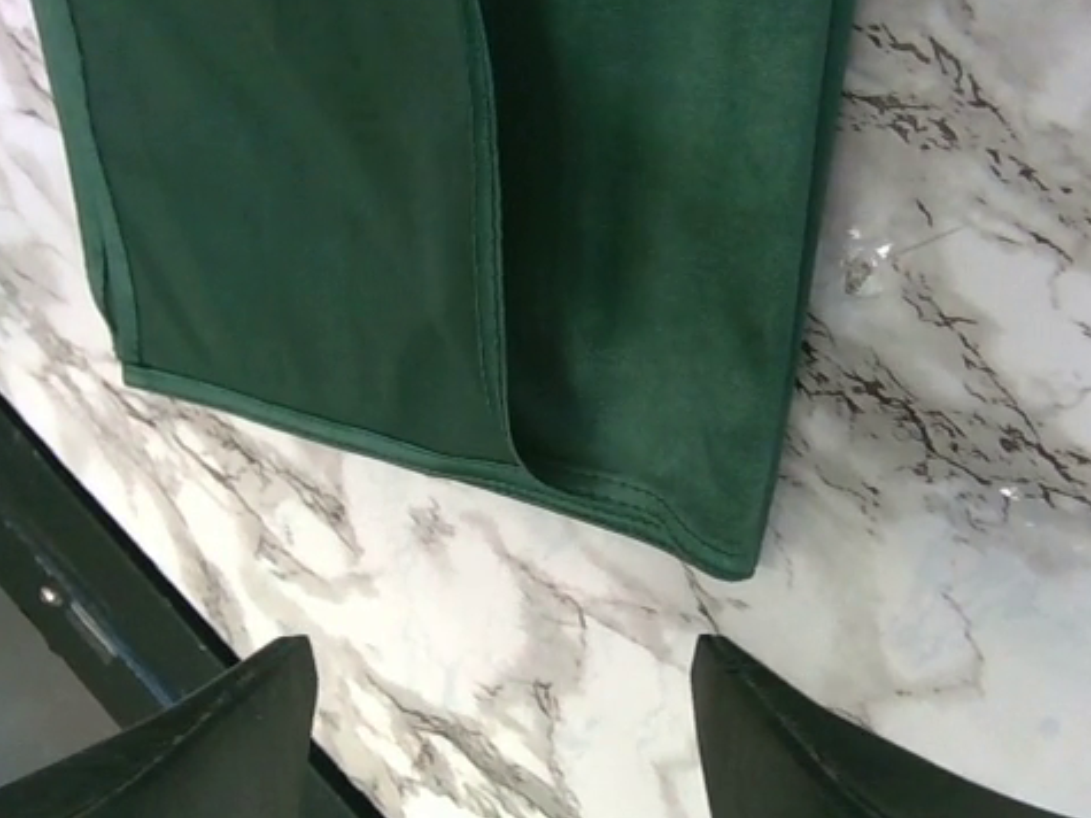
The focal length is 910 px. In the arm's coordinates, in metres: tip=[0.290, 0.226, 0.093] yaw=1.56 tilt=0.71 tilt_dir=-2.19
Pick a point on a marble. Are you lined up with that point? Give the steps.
Marble: at (1014, 573)
Going straight down, the gripper lands at: (699, 495)
Gap right in the picture ≈ 0.065 m
Gap up in the picture ≈ 0.000 m
Picture right, in the arm's axes = (cos(yaw), sin(yaw)) = (cos(1.56), sin(1.56)) = (0.011, 1.000)
Picture up, in the arm's axes = (-sin(yaw), cos(yaw)) = (-1.000, 0.011)
Move = gap right * picture right + gap up * picture up = 0.065 * (0.011, 1.000) + 0.000 * (-1.000, 0.011) = (0.001, 0.065) m
Target = tip + move = (0.290, 0.226) + (0.001, 0.065) = (0.291, 0.291) m
Length of the move = sqrt(0.001^2 + 0.065^2) = 0.065 m
Lined up (within 0.02 m)? 0.065 >= 0.02, so no
